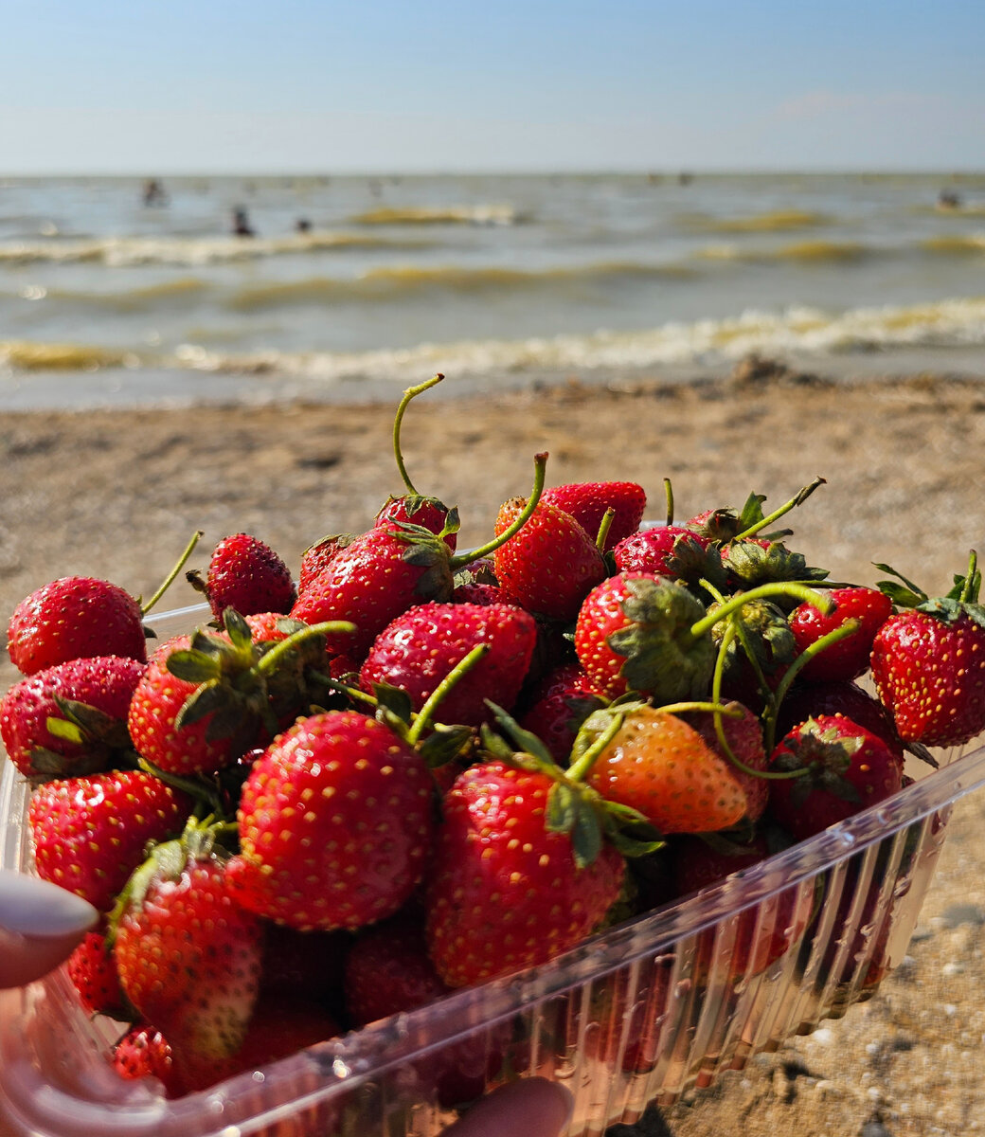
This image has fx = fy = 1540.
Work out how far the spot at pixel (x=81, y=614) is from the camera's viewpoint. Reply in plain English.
33.2 cm or so.
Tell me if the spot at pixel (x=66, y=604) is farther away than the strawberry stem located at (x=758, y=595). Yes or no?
Yes
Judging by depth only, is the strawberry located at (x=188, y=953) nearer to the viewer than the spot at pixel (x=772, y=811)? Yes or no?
Yes
